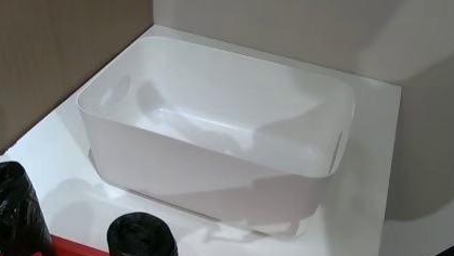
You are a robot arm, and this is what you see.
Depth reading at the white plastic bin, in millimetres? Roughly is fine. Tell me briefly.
The distance from the camera to the white plastic bin is 617 millimeters.
